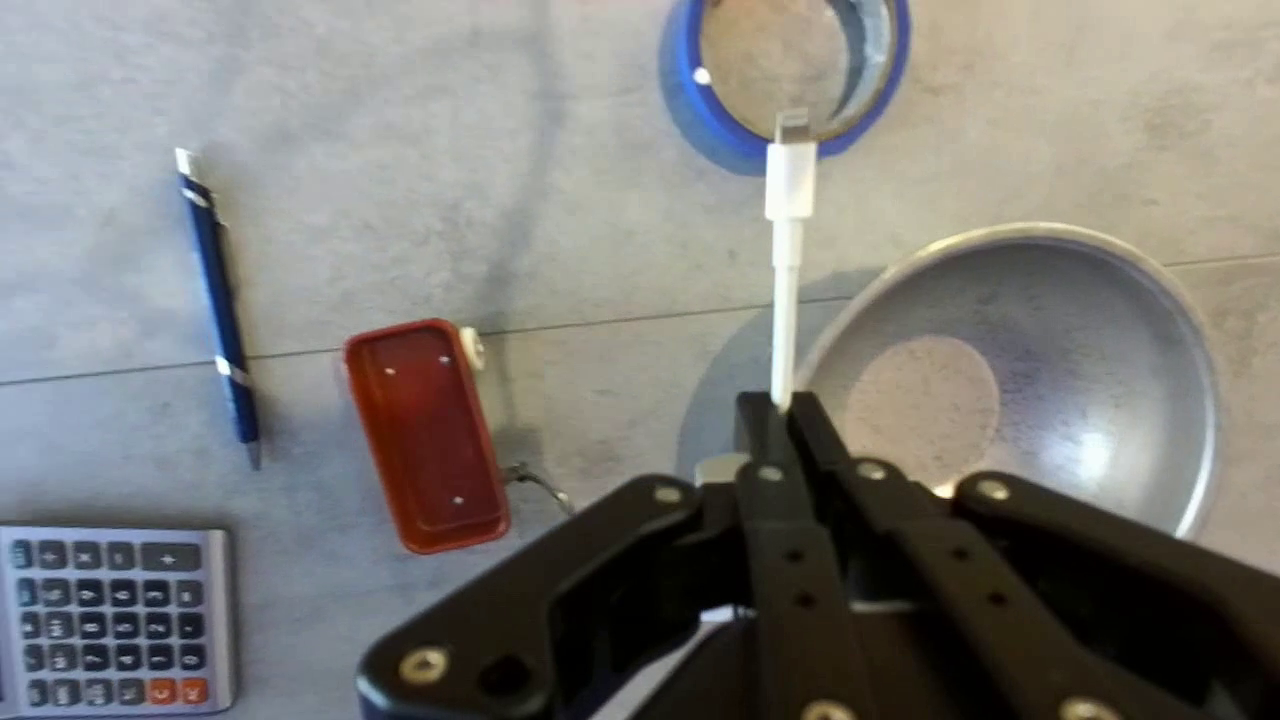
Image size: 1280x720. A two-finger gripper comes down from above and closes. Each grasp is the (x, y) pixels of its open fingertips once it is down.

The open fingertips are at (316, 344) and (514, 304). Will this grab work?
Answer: No

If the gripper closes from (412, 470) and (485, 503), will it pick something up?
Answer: No

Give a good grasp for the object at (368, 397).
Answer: [[344, 438], [535, 401]]

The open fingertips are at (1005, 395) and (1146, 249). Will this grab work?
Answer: Yes

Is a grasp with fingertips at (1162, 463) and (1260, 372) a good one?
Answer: No

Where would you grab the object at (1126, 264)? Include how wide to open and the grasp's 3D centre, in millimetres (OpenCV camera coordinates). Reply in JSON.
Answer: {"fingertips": [[936, 360], [1091, 214]], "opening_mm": 90, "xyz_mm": [161, -33, 322]}

